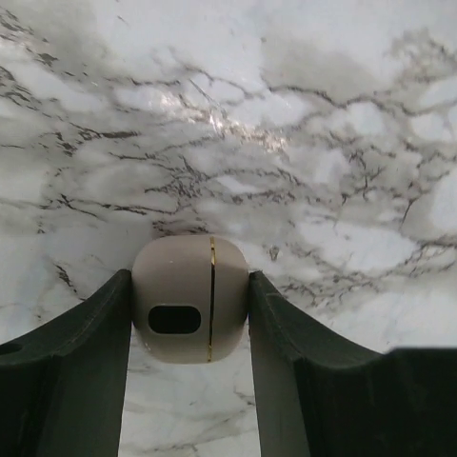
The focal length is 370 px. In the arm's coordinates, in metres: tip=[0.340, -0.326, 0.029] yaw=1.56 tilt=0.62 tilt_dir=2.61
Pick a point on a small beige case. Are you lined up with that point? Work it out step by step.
Small beige case: at (189, 278)
Spot straight below the gripper: (192, 280)
Error right in the image ≈ -0.005 m
Error up in the image ≈ 0.010 m
Image right, in the arm's axes = (cos(yaw), sin(yaw)) = (cos(1.56), sin(1.56)) = (0.011, 1.000)
Image up, in the arm's axes = (-sin(yaw), cos(yaw)) = (-1.000, 0.011)
Move = error right * image right + error up * image up = -0.005 * (0.011, 1.000) + 0.010 * (-1.000, 0.011) = (-0.010, -0.005) m
Target = tip + move = (0.340, -0.326) + (-0.010, -0.005) = (0.330, -0.331) m
Length of the move = sqrt((-0.010)^2 + (-0.005)^2) = 0.011 m
Lined up (within 0.02 m)? 0.011 < 0.02, so yes
